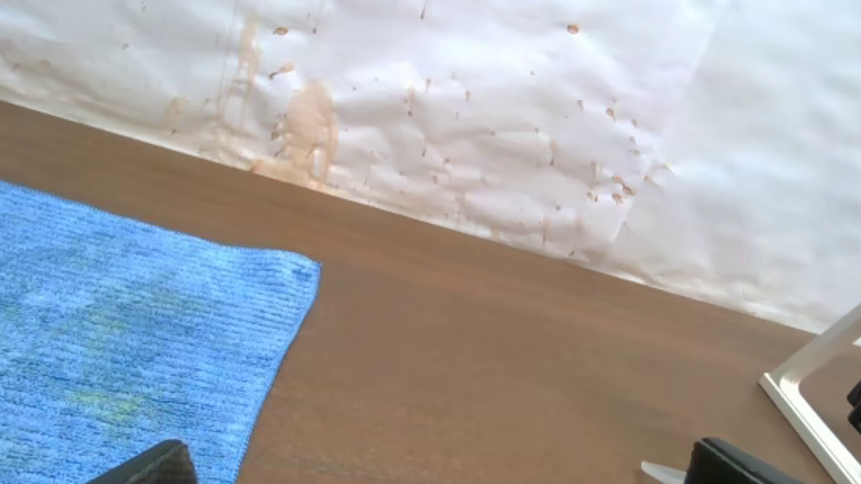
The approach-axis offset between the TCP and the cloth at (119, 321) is 20.3 centimetres.
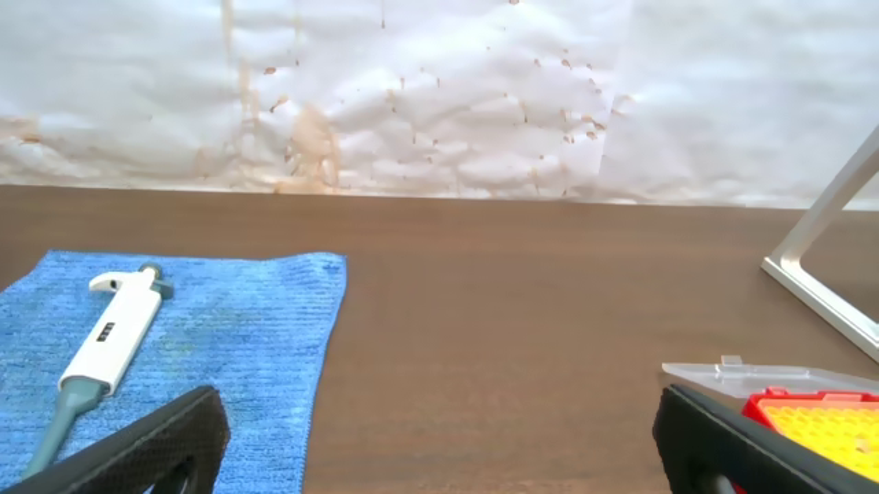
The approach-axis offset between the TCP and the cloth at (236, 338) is 20.6 centimetres.
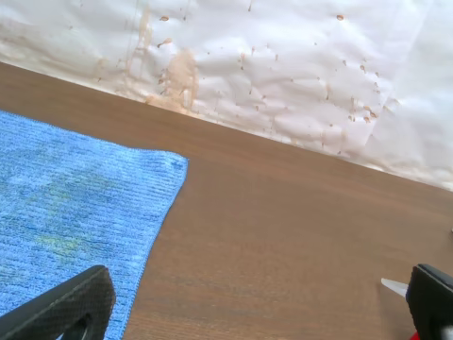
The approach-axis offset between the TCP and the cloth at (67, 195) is 20.2 centimetres.
